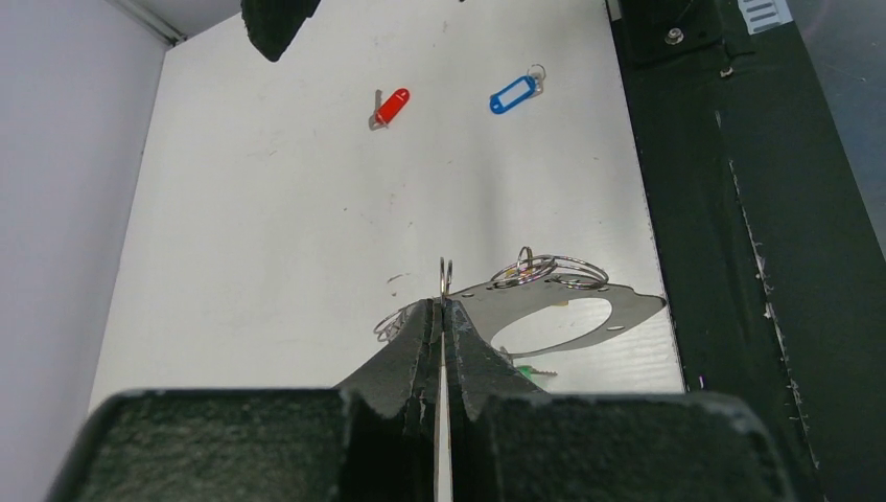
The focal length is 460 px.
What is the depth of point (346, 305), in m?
0.456
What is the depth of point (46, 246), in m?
0.580
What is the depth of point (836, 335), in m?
0.285
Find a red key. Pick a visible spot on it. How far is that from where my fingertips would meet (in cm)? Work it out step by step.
Where the fingertips would meet: at (444, 312), depth ≈ 14.9 cm
Red key: at (395, 104), depth ≈ 50.2 cm
Forward = object depth - fingertip depth = 50.2 - 14.9 = 35.3 cm
Right of the fingertips ≈ -5.8 cm
Down from the fingertips ≈ -18.6 cm
Total distance = √(forward² + right² + down²) = √(35.3² + (-5.8)² + (-18.6)²) = 40.3 cm
